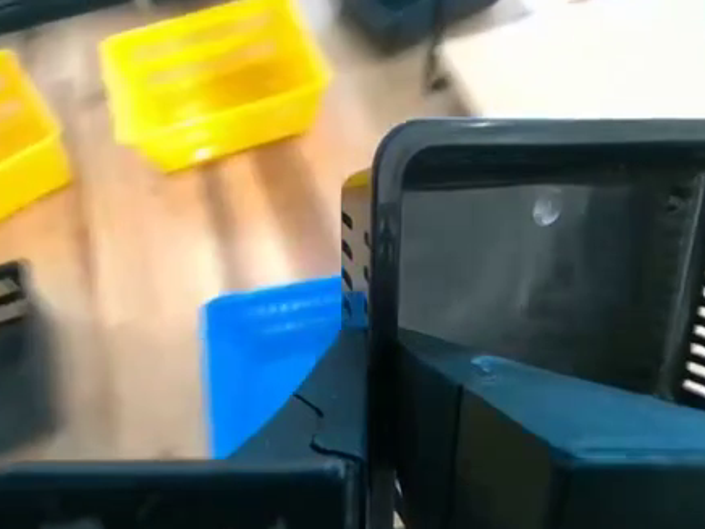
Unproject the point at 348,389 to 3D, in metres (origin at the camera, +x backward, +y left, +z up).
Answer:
(-0.076, 0.001, -0.018)

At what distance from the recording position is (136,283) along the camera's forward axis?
0.369 m

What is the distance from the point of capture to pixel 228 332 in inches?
12.48

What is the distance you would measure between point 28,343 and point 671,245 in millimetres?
374

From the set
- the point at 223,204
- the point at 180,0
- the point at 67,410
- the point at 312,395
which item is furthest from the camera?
the point at 180,0

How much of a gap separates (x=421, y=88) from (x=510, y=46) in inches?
3.34

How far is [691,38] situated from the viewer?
1.487 feet

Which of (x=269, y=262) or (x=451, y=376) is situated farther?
(x=269, y=262)

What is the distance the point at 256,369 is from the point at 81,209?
0.631 ft

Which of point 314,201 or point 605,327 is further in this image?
point 314,201

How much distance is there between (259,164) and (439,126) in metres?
0.343

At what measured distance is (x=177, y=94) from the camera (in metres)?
0.445

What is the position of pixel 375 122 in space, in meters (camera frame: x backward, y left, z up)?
(-0.430, -0.018, 0.116)

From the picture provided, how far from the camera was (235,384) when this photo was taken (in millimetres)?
313

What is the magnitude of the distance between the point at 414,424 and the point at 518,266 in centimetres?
8.8

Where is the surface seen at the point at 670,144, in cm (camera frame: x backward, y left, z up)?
(-9.8, -5.8, 2.2)

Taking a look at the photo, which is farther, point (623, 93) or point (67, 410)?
point (623, 93)

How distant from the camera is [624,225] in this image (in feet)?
0.519

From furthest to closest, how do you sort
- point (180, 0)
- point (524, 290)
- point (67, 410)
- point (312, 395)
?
point (180, 0) → point (67, 410) → point (524, 290) → point (312, 395)

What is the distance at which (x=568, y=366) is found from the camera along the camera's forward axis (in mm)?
161

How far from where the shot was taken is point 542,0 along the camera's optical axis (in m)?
0.492

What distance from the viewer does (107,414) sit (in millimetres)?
329

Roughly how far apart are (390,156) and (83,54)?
1.618 ft
